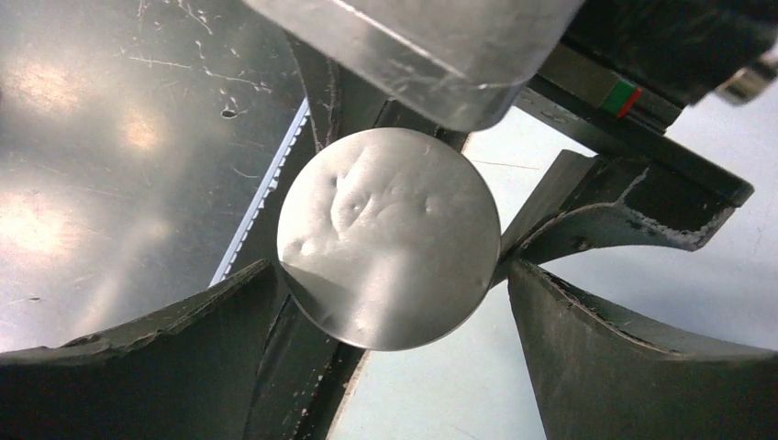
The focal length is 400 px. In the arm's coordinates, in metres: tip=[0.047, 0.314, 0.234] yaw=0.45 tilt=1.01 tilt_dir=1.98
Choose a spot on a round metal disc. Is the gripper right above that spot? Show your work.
Round metal disc: at (390, 222)
Where the gripper would land: (390, 268)
Error right in the image ≈ 0.000 m
Error up in the image ≈ 0.016 m
Image right, in the arm's axes = (cos(yaw), sin(yaw)) = (cos(0.45), sin(0.45)) = (0.900, 0.435)
Image up, in the arm's axes = (-sin(yaw), cos(yaw)) = (-0.435, 0.900)
Move = error right · image right + error up · image up = 0.000 · (0.900, 0.435) + 0.016 · (-0.435, 0.900) = (-0.007, 0.014) m
Target = tip + move = (0.047, 0.314) + (-0.007, 0.014) = (0.040, 0.328) m
Distance to move = √((-0.007)² + 0.014²) = 0.016 m
Lined up (within 0.02 m)? 0.016 < 0.02, so yes
